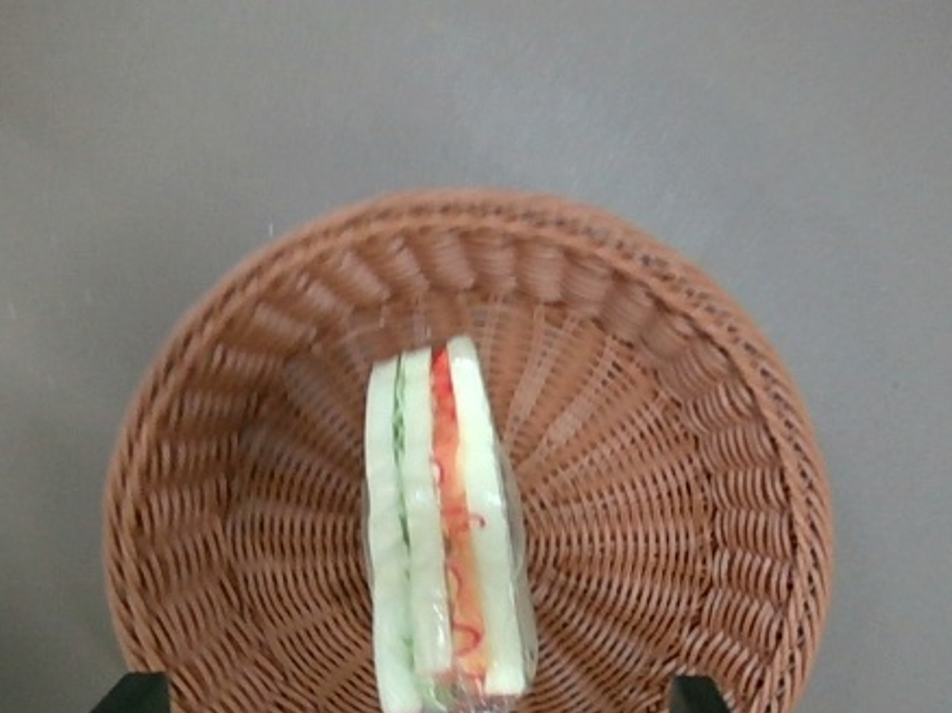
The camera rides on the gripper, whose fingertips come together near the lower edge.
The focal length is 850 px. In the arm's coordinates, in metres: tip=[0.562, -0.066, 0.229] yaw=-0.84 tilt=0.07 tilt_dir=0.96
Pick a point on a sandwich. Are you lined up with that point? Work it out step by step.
Sandwich: pixel (443, 544)
Spot straight below the gripper: (458, 531)
Gap right in the picture ~ -0.005 m
Gap up in the picture ~ -0.004 m
Picture right, in the arm's axes = (cos(yaw), sin(yaw)) = (cos(-0.84), sin(-0.84)) = (0.667, -0.745)
Picture up, in the arm's axes = (-sin(yaw), cos(yaw)) = (0.745, 0.667)
Move = gap right * picture right + gap up * picture up = -0.005 * (0.667, -0.745) + (-0.004) * (0.745, 0.667) = (-0.006, 0.001) m
Goal = tip + move = (0.562, -0.066) + (-0.006, 0.001) = (0.556, -0.065) m
Distance to move = sqrt((-0.006)**2 + 0.001**2) = 0.006 m
Lined up (within 0.02 m)? 0.006 < 0.02, so yes
